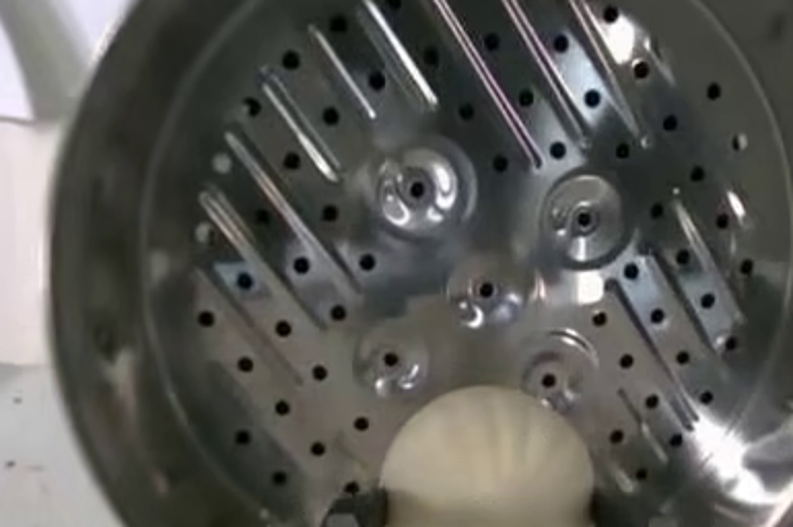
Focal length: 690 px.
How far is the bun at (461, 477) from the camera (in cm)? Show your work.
Real size ≈ 7.4 cm
Opposite edges: (382, 477), (594, 477)
Size in pixels = 594 − 382 = 212 px
Depth = focal length × real size / size in pixels = 690 × 7.4 / 212 = 24.1 cm
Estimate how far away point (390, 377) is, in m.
0.302
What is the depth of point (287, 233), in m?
0.280
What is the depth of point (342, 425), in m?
0.306
